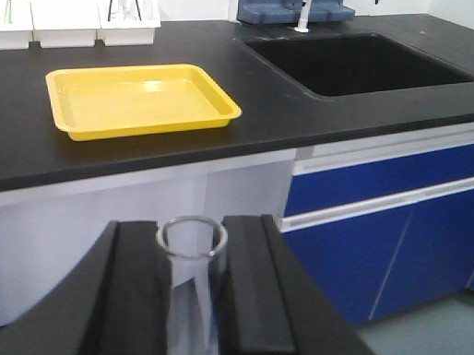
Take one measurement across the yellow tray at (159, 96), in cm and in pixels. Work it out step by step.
True span: about 33.2 cm
Edges: (51, 107), (221, 90)
Span in the image = sqrt((221 - 51)^2 + (107 - 90)^2) = 171 px
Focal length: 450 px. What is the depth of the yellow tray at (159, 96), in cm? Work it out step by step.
Depth = focal length * true span / span in the image = 450 * 33.2 / 171 = 87.4 cm
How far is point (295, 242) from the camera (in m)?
1.02
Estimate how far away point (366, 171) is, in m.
1.00
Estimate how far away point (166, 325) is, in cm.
9.2
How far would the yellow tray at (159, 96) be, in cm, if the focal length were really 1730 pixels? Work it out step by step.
Depth = focal length * true span / span in the image = 1730 * 33.2 / 171 = 335.9 cm
